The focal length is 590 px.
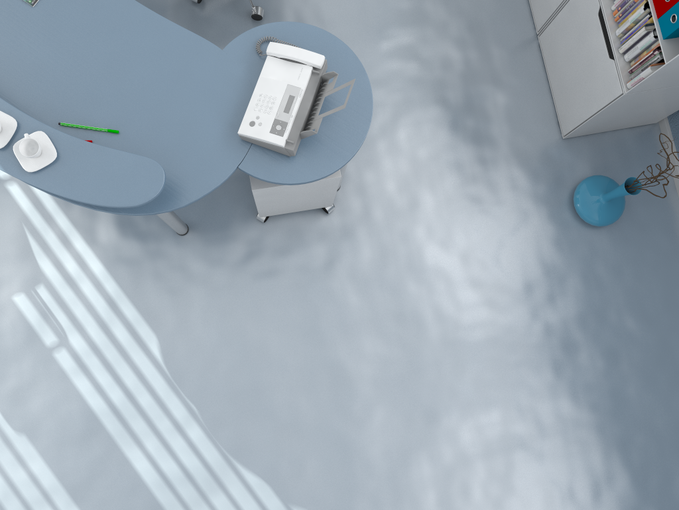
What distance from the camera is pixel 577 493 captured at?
2.80 meters

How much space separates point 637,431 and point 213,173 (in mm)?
2348

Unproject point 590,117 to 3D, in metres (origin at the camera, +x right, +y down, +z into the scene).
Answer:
(1.18, -0.65, 2.76)

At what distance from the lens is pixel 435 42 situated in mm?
3050

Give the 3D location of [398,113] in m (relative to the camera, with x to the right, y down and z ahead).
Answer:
(0.30, -0.71, 2.98)

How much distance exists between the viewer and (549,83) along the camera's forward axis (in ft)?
10.0

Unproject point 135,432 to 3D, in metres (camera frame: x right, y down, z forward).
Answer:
(-0.93, 0.81, 2.68)

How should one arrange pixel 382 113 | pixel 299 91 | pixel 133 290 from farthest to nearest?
1. pixel 382 113
2. pixel 133 290
3. pixel 299 91

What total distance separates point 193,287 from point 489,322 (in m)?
1.44

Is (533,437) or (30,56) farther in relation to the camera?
(533,437)

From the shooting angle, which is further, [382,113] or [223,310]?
[382,113]

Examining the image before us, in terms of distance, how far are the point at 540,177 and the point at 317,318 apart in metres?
1.34

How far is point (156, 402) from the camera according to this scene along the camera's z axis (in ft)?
8.87

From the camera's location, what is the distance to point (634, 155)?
3.05m

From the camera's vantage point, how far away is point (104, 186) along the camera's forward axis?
1.92m

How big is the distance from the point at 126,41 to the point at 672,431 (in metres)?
3.00

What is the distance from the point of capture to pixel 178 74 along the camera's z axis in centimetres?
214

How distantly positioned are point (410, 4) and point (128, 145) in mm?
1745

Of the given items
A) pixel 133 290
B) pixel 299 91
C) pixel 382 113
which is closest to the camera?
pixel 299 91

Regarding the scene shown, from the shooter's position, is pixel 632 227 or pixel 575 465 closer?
pixel 575 465

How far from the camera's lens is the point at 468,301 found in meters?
2.88

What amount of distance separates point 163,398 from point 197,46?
1.56 meters

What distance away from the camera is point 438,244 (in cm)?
291
